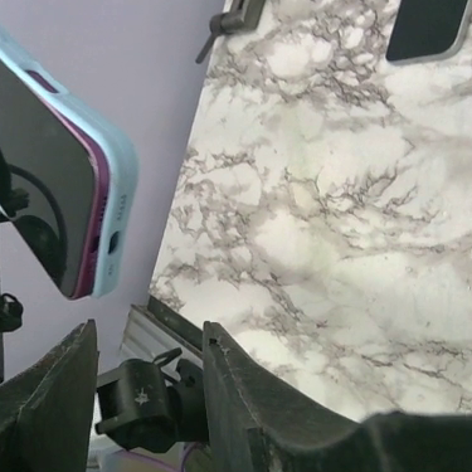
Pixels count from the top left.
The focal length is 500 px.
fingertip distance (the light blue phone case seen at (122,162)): 55 millimeters
